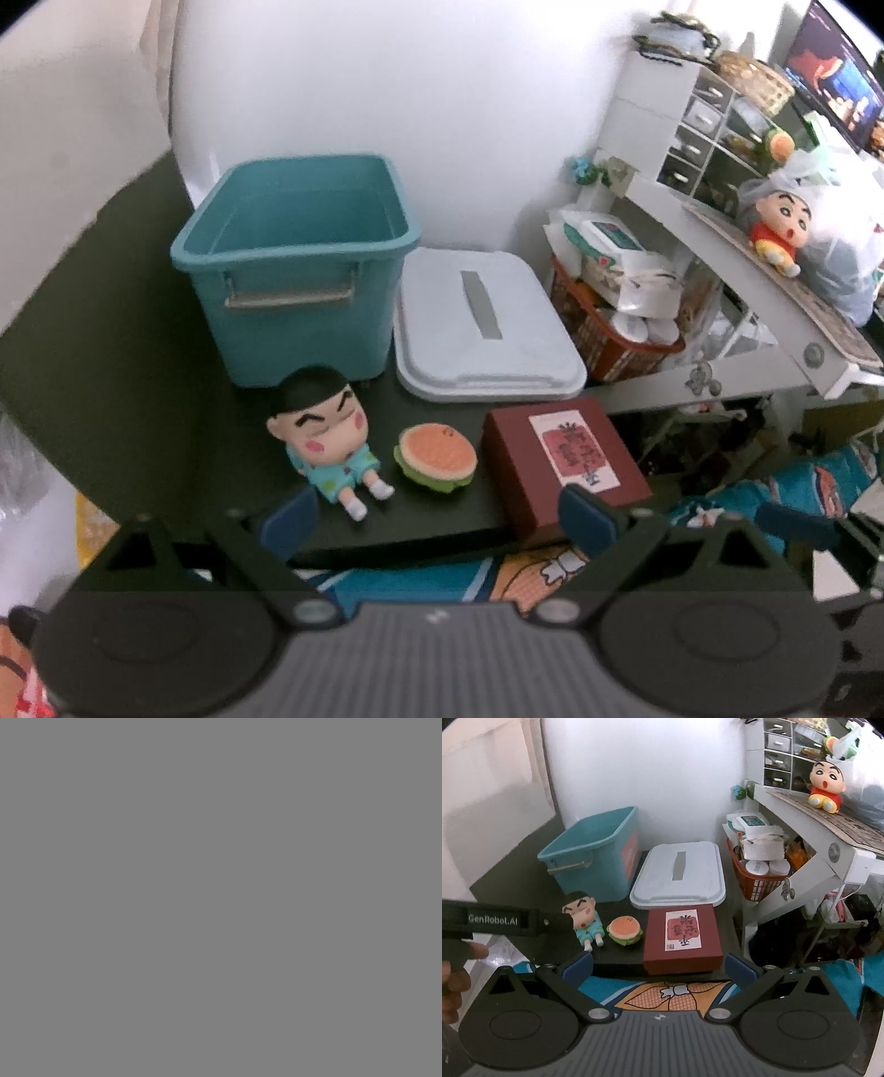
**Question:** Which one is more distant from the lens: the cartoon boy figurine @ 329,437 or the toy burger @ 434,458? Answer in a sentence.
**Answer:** When the cartoon boy figurine @ 329,437 and the toy burger @ 434,458 are compared by camera distance, the farther is the toy burger.

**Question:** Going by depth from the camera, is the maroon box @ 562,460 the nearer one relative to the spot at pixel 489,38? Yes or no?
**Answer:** yes

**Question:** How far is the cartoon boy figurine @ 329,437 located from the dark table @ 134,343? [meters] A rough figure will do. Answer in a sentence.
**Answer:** The cartoon boy figurine @ 329,437 and the dark table @ 134,343 sit about 0.20 m from each other.

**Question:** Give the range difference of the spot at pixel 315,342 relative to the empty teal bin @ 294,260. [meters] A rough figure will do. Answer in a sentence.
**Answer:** The depth of the spot at pixel 315,342 exceeds that of the empty teal bin @ 294,260 by 0.07 m.

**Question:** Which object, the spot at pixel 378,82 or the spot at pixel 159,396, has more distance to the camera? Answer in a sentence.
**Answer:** Measured from the camera, the farther of the spot at pixel 378,82 and the spot at pixel 159,396 is the spot at pixel 378,82.

